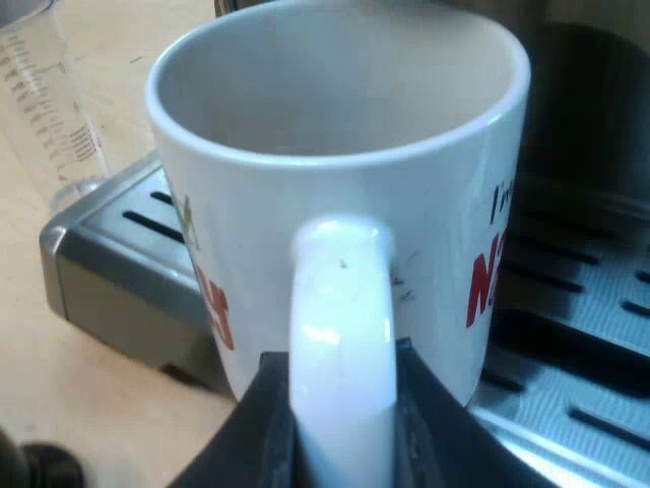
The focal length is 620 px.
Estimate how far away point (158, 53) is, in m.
0.504
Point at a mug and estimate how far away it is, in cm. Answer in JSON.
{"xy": [336, 184], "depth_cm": 11.3}
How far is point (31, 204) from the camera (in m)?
0.367
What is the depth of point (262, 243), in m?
0.123
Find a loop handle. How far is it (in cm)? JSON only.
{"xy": [341, 337], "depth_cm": 9.2}
